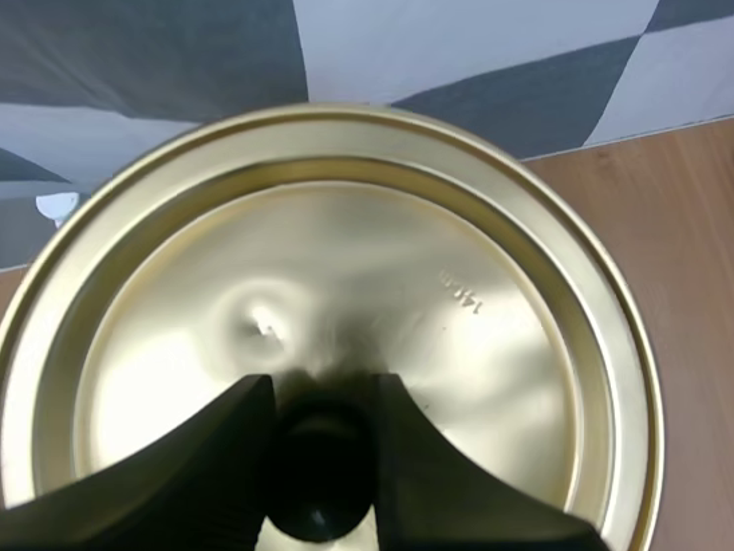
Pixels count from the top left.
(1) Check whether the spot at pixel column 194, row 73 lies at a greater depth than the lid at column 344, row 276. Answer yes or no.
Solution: yes
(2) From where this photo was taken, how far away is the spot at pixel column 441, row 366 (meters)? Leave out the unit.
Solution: 0.147
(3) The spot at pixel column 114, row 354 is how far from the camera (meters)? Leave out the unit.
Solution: 0.146
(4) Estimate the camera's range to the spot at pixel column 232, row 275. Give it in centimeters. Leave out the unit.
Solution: 14.8
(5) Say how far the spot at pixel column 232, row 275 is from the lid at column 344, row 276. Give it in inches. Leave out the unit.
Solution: 1.2
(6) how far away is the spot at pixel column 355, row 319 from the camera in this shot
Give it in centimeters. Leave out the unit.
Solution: 14.8
